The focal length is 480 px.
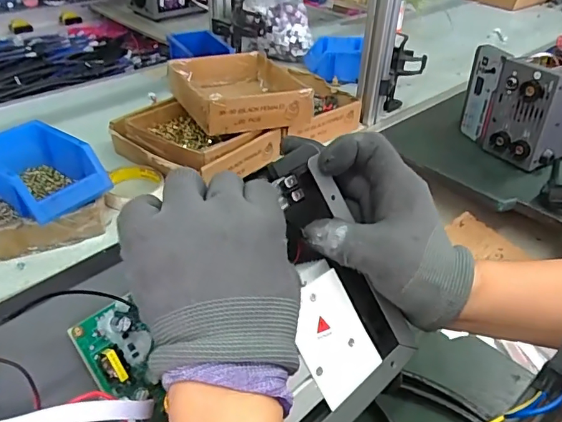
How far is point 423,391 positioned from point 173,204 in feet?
1.036

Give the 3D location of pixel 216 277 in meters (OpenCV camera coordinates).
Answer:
(-0.031, 0.032, 0.227)

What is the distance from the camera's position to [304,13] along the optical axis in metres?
1.057

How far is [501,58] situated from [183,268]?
0.690m

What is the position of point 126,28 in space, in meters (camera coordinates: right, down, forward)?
(-0.450, -0.533, 1.394)

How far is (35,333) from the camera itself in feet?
0.978

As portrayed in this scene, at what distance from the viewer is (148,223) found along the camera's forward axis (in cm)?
23.6

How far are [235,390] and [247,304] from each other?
39 millimetres

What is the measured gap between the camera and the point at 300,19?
3.492ft

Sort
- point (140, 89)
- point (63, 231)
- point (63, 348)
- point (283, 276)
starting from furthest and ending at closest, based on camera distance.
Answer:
point (140, 89) → point (63, 231) → point (63, 348) → point (283, 276)

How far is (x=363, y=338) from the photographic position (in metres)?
0.322

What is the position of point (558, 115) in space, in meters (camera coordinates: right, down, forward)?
(0.415, -0.143, 0.714)

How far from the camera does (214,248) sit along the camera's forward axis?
9.01 inches

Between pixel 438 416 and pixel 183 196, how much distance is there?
0.324 m

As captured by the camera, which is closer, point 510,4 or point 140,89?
point 140,89

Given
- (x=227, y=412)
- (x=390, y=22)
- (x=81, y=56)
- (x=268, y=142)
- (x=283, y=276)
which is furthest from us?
(x=81, y=56)

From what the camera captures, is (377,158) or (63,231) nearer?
(377,158)

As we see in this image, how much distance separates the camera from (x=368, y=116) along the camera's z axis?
2.899 ft

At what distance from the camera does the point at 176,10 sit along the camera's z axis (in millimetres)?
1372

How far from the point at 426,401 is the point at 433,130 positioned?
0.563m

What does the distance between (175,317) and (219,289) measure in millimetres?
27

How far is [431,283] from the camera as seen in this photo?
0.992 feet

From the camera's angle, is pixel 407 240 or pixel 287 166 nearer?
pixel 407 240
